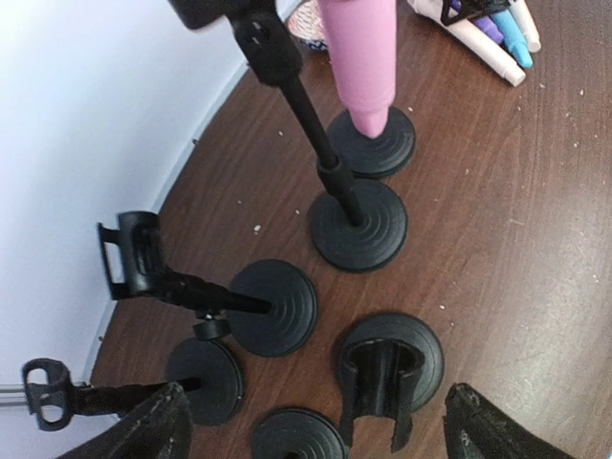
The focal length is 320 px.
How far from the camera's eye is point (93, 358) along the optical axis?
17.13 inches

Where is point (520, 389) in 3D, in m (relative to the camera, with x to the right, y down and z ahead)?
(0.217, 0.159, 0.267)

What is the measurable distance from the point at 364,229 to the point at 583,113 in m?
0.360

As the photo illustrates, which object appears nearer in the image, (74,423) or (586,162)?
(586,162)

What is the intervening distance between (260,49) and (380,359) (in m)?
0.147

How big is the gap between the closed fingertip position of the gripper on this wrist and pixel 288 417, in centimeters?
26.2

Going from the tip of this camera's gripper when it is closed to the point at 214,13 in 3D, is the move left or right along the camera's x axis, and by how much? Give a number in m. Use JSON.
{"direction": "left", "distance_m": 0.035}

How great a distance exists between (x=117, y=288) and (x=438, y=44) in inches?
19.87

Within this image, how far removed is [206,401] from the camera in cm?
34.0

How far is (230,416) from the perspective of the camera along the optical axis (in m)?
0.334

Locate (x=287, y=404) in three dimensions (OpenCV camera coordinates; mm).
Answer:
(-31, 188, 332)

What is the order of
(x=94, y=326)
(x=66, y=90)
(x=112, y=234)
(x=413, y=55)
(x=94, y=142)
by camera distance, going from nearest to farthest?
1. (x=112, y=234)
2. (x=66, y=90)
3. (x=94, y=142)
4. (x=413, y=55)
5. (x=94, y=326)

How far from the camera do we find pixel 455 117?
36.7 cm

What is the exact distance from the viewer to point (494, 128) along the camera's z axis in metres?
0.349

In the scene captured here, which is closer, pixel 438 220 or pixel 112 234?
pixel 112 234

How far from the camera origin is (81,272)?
1.305ft

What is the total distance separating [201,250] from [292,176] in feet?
0.512

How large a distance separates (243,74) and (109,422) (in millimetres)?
637

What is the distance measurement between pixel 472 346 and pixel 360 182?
220mm

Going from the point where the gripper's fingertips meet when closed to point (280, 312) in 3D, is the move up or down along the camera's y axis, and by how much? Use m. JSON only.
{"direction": "down", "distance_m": 0.026}

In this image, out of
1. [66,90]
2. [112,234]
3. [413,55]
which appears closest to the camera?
[112,234]

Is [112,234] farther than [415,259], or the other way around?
[415,259]

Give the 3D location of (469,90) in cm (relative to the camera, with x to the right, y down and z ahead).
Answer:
(20.9, -20.1, 37.1)

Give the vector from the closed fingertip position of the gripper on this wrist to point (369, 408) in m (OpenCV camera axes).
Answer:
(0.024, 0.026, 0.042)

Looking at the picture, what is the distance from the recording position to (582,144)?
30.8 cm

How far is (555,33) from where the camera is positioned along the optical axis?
356 mm

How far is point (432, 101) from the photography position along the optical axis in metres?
0.381
